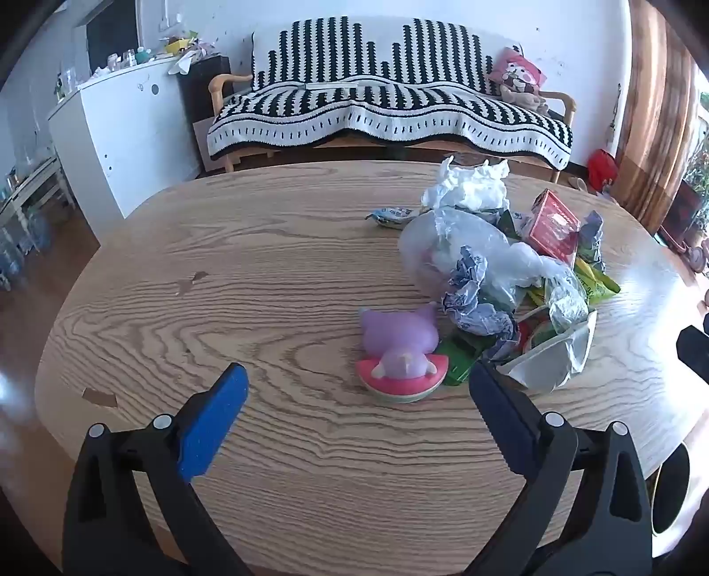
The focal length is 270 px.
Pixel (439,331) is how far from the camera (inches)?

about 8.8 inches

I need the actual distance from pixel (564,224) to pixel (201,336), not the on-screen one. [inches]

about 14.5 inches

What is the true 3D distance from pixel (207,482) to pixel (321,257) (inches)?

about 9.4 inches

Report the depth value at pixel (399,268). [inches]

about 10.7 inches

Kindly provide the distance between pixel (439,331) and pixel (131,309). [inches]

about 13.5 inches

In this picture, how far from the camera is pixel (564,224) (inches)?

about 8.2 inches

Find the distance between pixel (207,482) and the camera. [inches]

about 5.4 inches

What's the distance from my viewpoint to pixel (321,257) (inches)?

about 11.3 inches

